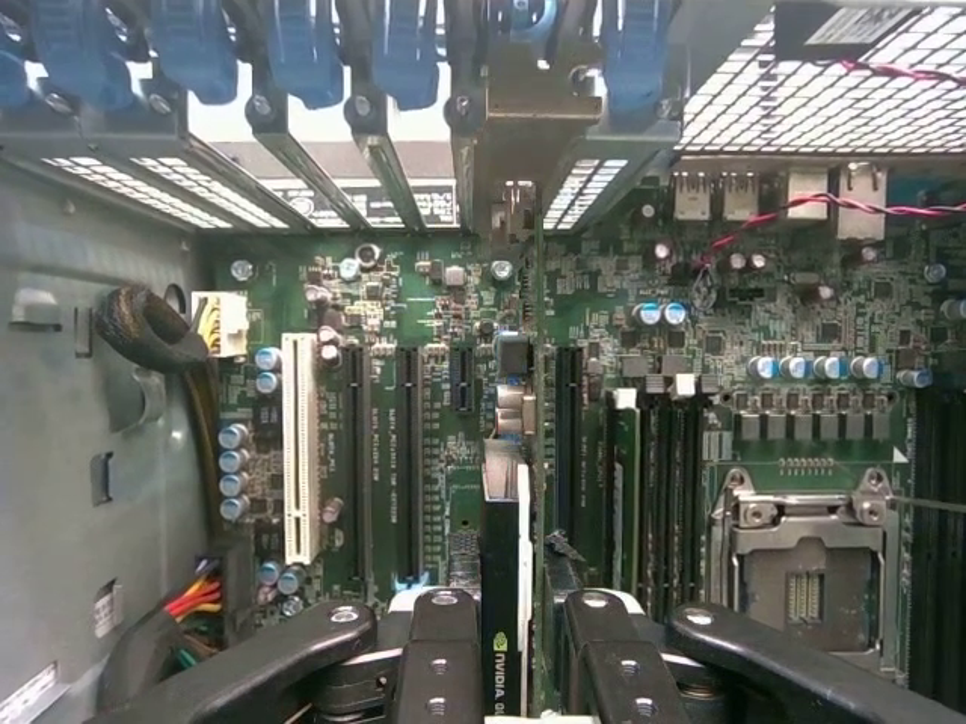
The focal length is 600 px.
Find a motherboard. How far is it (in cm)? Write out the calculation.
Location: (726, 441)
Edges: (223, 403), (914, 452)
Apparent size = √((914 − 223)² + (452 − 403)²) = 693 px
Actual size ≈ 27.3 cm
Depth = focal length × actual size / apparent size = 600 × 27.3 / 693 = 23.6 cm
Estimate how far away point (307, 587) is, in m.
0.23
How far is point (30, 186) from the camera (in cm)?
14.2
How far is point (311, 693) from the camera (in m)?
0.09
